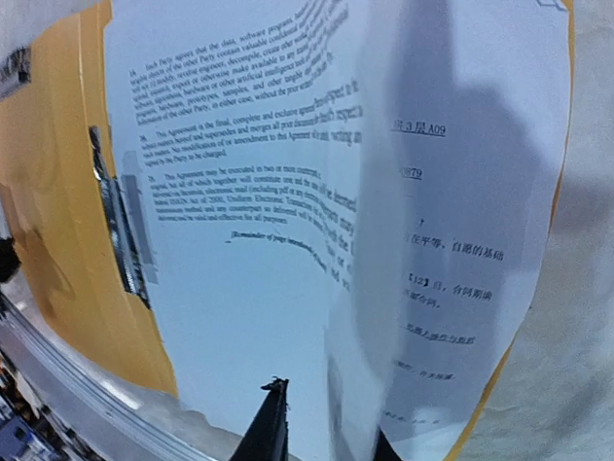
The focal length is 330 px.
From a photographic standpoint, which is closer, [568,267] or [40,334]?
[568,267]

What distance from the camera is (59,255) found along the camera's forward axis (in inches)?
9.58

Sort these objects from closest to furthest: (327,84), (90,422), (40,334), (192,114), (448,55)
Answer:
(448,55) < (327,84) < (192,114) < (40,334) < (90,422)

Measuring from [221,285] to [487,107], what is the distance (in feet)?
0.50

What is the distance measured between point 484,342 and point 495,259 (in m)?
0.04

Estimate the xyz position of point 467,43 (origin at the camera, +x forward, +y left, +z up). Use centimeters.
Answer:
(9.2, -5.5, 6.4)

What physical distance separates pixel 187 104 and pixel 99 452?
92.2cm

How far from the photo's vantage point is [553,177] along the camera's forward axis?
101 millimetres

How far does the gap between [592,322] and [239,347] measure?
0.20m

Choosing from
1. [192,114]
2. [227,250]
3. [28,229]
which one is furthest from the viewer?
[28,229]

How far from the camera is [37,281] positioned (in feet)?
0.96

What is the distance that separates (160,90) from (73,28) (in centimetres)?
10.0

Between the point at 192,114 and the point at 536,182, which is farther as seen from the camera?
the point at 192,114

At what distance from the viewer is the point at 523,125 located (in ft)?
0.32

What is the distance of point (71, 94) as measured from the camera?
167 mm

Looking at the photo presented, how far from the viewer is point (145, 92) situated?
0.472ft

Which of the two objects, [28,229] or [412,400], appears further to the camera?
[28,229]

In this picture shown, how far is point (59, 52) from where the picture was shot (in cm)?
15.8

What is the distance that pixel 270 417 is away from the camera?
0.07 metres

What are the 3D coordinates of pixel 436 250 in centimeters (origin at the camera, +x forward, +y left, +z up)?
(12.2, -5.0, -0.8)

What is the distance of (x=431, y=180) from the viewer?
4.51 inches

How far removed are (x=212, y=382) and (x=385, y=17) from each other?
23.8 cm

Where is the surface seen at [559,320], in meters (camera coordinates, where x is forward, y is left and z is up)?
(0.125, -0.123, -0.044)
